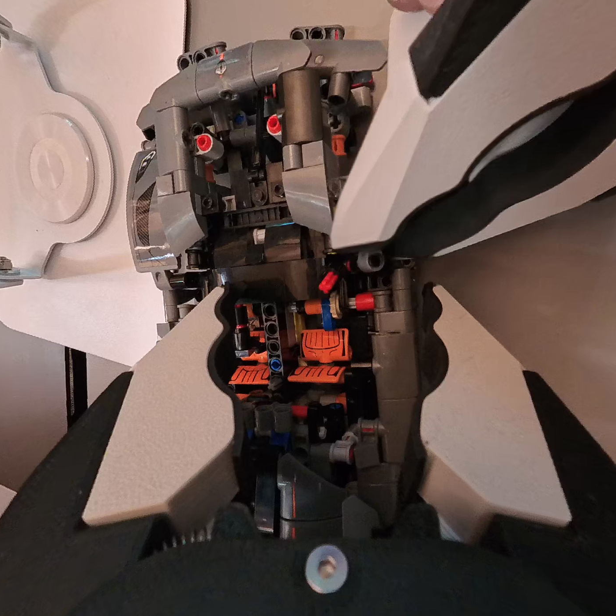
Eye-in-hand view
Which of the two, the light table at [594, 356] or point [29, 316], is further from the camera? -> point [29, 316]
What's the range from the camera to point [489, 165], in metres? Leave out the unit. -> 0.102
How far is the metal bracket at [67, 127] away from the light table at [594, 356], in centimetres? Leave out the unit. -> 29.4
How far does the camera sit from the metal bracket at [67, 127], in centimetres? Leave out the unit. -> 21.6
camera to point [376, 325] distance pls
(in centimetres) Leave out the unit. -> 13.4
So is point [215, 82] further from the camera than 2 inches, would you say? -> Yes
